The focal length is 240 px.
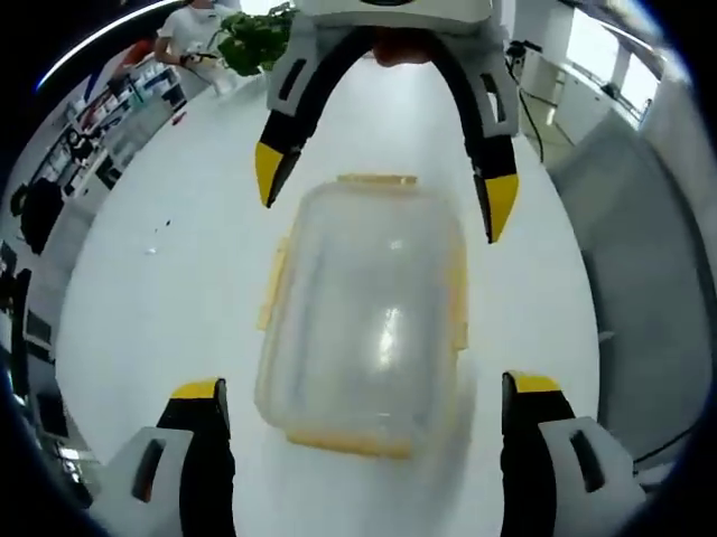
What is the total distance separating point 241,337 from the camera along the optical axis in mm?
198

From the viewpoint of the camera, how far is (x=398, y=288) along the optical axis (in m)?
0.205

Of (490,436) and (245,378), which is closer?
(490,436)

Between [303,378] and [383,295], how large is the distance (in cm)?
9.8

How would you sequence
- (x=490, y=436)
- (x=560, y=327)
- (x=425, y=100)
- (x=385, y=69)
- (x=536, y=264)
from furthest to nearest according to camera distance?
(x=385, y=69) > (x=425, y=100) > (x=536, y=264) > (x=560, y=327) > (x=490, y=436)

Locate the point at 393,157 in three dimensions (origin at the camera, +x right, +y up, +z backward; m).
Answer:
(0.039, 0.149, -0.289)

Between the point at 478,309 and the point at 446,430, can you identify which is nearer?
the point at 446,430

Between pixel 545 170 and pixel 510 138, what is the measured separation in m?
0.287

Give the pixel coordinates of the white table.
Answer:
[146, 302]

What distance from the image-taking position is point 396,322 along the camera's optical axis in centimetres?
19.2

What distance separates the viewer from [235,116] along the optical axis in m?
0.423

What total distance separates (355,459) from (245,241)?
246 mm

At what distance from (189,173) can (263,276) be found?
0.318 meters

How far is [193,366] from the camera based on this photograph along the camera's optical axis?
0.608ft

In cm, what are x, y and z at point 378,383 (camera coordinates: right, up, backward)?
(1.1, -8.9, -17.2)

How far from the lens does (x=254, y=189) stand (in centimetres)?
28.4

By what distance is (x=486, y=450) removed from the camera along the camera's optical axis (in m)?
0.138

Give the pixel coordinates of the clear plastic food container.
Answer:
(364, 308)

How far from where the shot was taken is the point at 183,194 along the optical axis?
308mm
